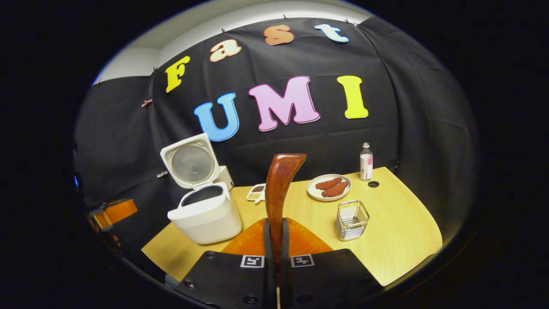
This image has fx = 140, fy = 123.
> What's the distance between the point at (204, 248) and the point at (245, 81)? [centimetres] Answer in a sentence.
Taking depth into account, the point at (204, 248) and the point at (245, 81) are 95.2 cm apart.
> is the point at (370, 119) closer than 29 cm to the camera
no
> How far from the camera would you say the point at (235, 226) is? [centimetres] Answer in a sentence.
The point at (235, 226) appears at a camera distance of 38.6 cm.
